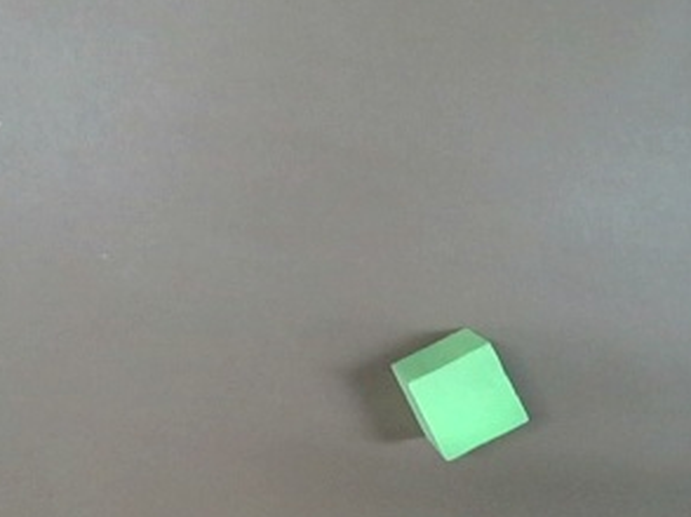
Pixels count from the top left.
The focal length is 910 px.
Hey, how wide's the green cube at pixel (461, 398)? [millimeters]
63 millimeters
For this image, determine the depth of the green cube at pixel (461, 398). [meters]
0.595 meters
